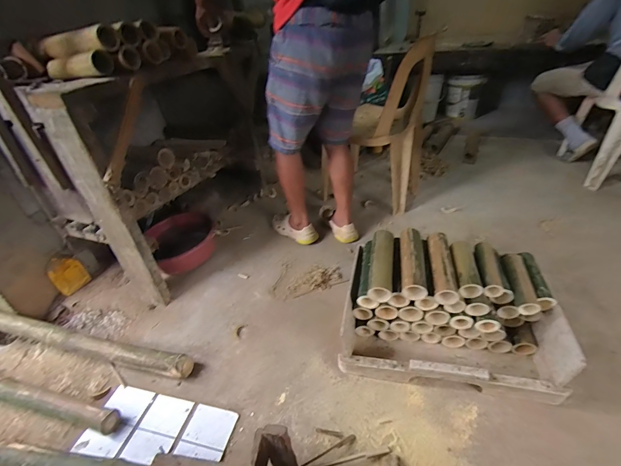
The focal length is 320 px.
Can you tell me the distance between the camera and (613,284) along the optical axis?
1.19m

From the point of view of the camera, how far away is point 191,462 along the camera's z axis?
80.7cm

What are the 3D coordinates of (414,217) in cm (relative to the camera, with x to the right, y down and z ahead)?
(50.2, -7.5, 154.9)

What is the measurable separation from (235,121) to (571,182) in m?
1.77

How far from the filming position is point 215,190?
1.67m

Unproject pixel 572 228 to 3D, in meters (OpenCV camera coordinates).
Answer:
(1.140, -0.021, 1.392)

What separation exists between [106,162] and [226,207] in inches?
29.39

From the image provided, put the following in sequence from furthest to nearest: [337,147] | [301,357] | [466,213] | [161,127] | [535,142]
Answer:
[535,142] > [161,127] > [466,213] > [337,147] > [301,357]

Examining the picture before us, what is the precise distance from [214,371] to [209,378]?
2.6cm

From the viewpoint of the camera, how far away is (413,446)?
2.708 feet

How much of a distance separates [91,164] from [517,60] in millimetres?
2454

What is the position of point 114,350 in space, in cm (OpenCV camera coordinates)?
(-68.3, 40.8, 111.5)

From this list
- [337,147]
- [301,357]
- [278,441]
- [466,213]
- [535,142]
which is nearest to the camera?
[278,441]

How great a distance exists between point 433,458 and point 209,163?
1.43m

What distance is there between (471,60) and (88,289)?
2548 mm

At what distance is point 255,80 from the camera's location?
158.0 cm

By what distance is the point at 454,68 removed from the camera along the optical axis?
2100 mm

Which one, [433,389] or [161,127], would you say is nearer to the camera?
[433,389]

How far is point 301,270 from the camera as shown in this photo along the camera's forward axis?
1324 millimetres

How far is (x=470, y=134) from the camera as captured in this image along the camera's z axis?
7.384 feet

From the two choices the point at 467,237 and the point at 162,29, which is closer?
the point at 162,29

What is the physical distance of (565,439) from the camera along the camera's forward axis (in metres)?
0.81

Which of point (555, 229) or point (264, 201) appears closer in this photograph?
point (555, 229)
